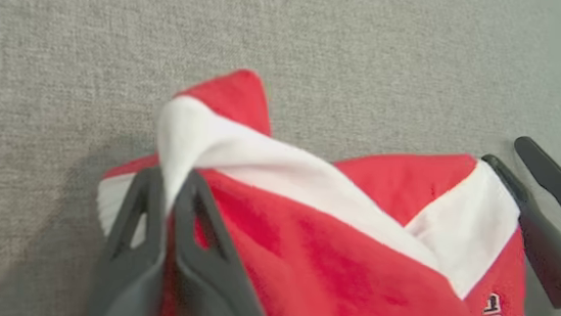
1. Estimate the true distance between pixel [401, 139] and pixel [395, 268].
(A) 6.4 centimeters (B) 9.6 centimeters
B
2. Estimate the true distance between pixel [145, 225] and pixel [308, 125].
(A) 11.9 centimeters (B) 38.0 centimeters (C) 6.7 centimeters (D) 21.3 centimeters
A
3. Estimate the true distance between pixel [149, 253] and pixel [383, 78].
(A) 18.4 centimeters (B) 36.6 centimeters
A
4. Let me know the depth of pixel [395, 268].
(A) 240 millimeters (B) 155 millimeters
B
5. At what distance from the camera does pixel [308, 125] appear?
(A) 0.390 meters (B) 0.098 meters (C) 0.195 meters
C
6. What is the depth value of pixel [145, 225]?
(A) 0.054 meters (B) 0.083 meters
B
